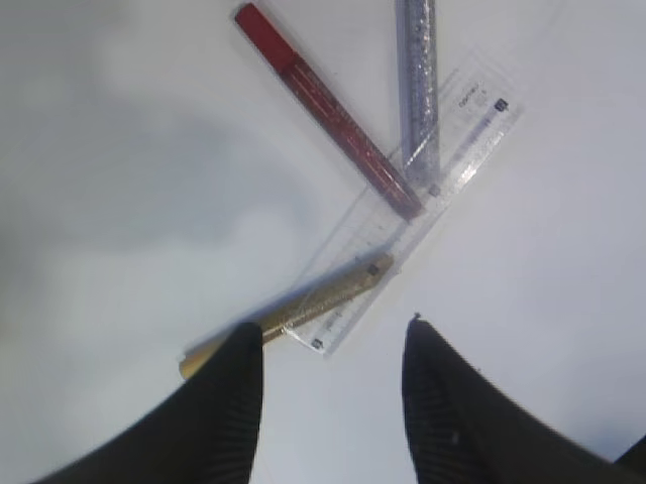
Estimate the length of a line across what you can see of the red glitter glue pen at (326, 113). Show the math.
True size ≈ 1.3 cm
Edges: (318, 121), (339, 102)
Size in pixels = √((339 - 318)² + (121 - 102)²) = 28 px
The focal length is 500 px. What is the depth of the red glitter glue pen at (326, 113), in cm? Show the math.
Depth = focal length × true size / size in pixels = 500 × 1.3 / 28 = 23.2 cm
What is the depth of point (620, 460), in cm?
28.7
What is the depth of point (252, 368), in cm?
10.4
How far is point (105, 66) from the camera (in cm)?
24.0
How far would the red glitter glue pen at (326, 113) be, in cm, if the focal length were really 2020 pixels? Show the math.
Depth = focal length × true size / size in pixels = 2020 × 1.3 / 28 = 93.8 cm
